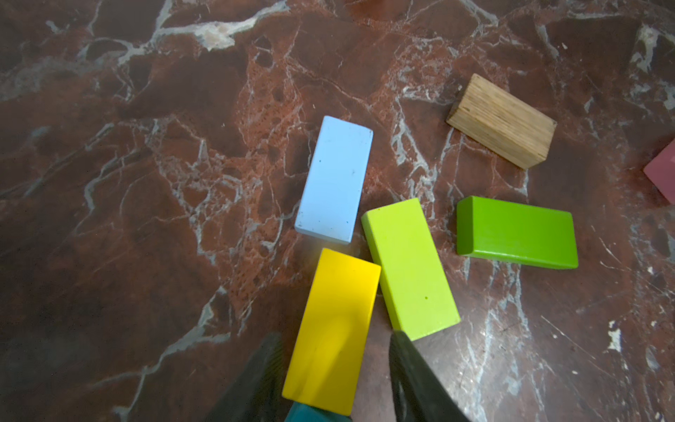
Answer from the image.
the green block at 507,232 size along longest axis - 6 cm
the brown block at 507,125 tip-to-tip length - 6 cm
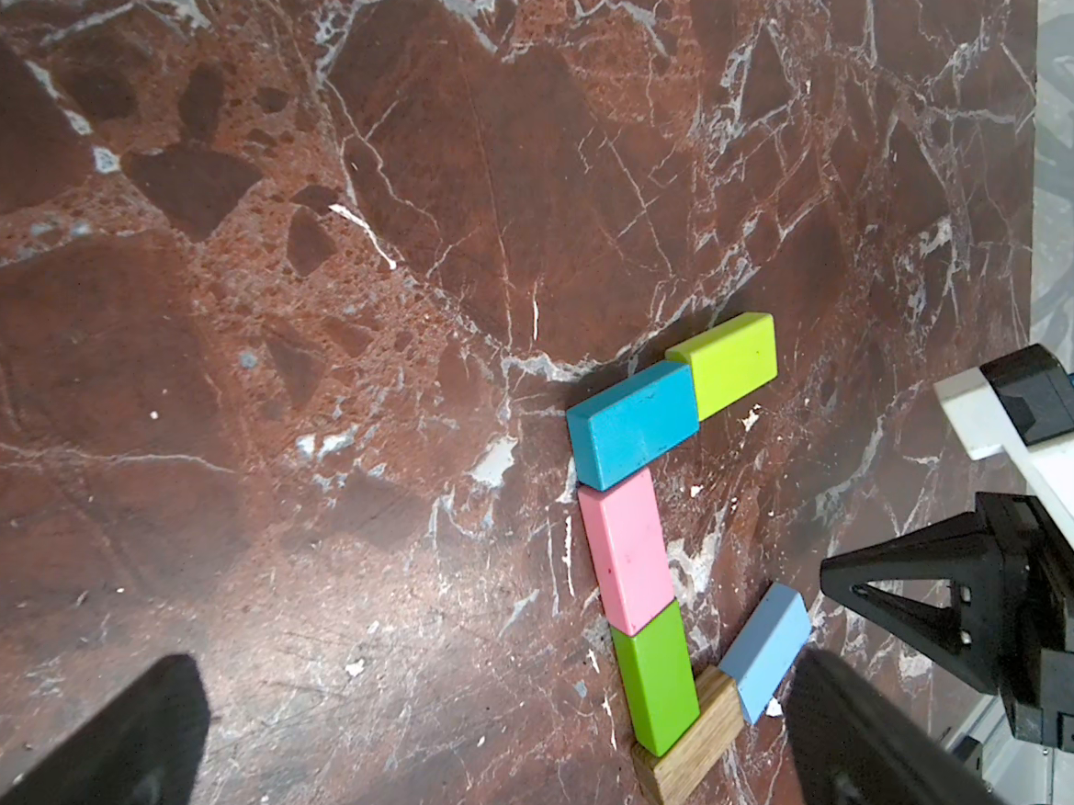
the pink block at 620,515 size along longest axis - 6 cm
